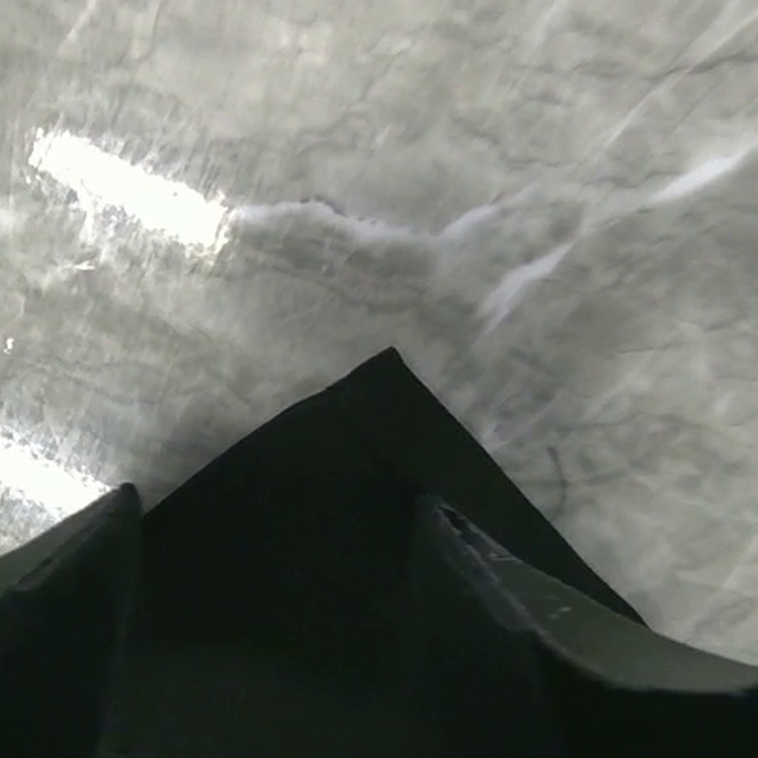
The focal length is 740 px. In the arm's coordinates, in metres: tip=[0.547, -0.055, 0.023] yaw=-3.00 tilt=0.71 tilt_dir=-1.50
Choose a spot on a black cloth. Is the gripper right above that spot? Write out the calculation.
Black cloth: pixel (346, 657)
Where the gripper would land: (273, 506)
Error right in the image ~ 0.015 m
Error up in the image ~ -0.034 m
Image right, in the arm's axes = (cos(yaw), sin(yaw)) = (cos(-3.00), sin(-3.00)) = (-0.990, -0.141)
Image up, in the arm's axes = (-sin(yaw), cos(yaw)) = (0.141, -0.990)
Move = error right * image right + error up * image up = 0.015 * (-0.990, -0.141) + (-0.034) * (0.141, -0.990) = (-0.020, 0.032) m
Goal = tip + move = (0.547, -0.055) + (-0.020, 0.032) = (0.527, -0.023) m
Length of the move = sqrt((-0.020)**2 + 0.032**2) = 0.038 m
Lined up (within 0.02 m)? 0.038 >= 0.02, so no
